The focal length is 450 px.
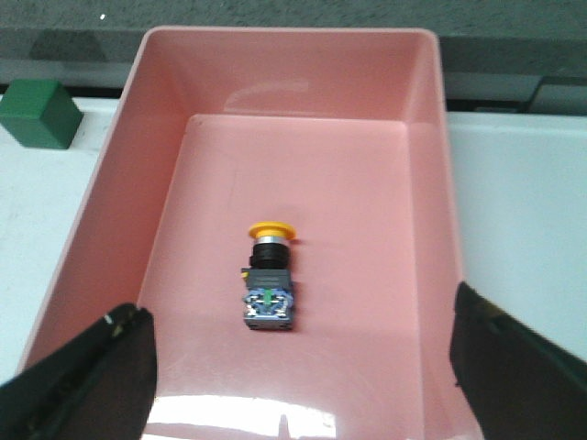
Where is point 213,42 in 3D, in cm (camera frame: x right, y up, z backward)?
(-6.4, 13.8, -37.5)

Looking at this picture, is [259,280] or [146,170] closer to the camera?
[259,280]

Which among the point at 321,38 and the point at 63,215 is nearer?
the point at 321,38

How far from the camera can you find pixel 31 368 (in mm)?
87

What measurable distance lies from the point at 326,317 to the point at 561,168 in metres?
0.253

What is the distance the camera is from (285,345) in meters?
0.333

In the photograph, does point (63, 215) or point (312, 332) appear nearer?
point (312, 332)

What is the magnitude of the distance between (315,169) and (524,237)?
184 millimetres

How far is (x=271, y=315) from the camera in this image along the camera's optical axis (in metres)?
0.317

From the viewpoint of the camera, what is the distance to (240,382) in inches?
12.64

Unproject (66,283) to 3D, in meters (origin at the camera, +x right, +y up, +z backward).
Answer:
(-0.134, -0.044, -0.272)

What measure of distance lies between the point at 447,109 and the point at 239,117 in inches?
8.25

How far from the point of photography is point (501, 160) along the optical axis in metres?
0.414

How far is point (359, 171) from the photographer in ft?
1.350

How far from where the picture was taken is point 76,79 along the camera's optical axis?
1.516ft

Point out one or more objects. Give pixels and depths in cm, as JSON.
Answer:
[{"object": "button", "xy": [270, 279], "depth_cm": 32.9}, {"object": "pink bin", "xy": [162, 187], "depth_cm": 40.1}]

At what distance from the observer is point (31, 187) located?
1.406ft

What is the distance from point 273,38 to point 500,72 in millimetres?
203
